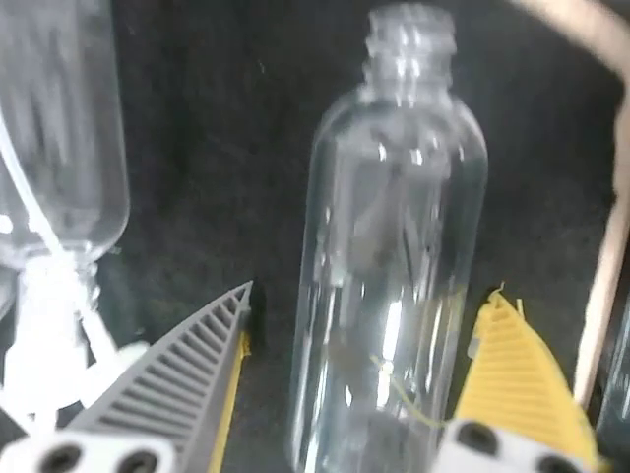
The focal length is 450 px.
| farther from viewpoint pixel column 517, row 100 vs pixel column 282, row 334 | pixel column 282, row 334 |
| 3D dist pixel column 241, row 108 to pixel column 517, row 100 (cm) | 8.0 |
| distance from camera to pixel column 574, row 370 (cm) | 13.5 |
| pixel column 523, row 195 observed depth (cm) | 13.0 |
| depth reading for pixel column 528, row 292 (cm) | 13.4 |
| pixel column 184, row 175–pixel column 574, row 370 distance (cm) | 13.5 |
| pixel column 241, row 108 depth (from camera) (cm) | 14.1 |
| depth reading for pixel column 184, row 175 (cm) | 14.9 |
